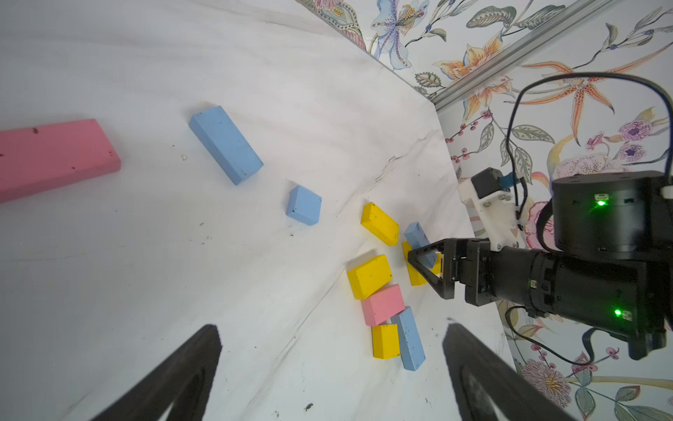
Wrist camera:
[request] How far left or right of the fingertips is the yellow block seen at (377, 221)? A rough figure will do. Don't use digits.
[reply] fifty-seven millimetres to the right
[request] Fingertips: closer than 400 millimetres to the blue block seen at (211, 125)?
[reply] yes
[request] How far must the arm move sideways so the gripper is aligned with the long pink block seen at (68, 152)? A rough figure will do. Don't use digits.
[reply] one hundred fifty millimetres to the left
